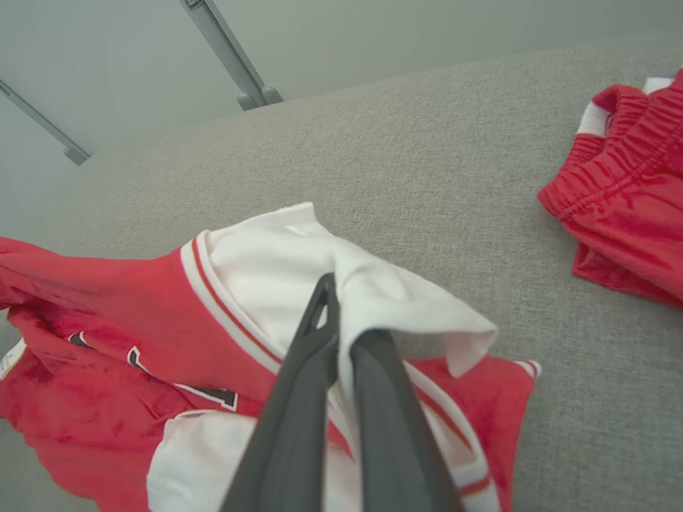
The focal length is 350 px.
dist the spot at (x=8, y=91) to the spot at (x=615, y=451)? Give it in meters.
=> 1.580
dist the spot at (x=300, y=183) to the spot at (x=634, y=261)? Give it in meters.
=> 0.207
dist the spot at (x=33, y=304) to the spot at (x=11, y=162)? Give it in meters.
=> 1.200
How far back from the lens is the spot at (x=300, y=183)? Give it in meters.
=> 0.272
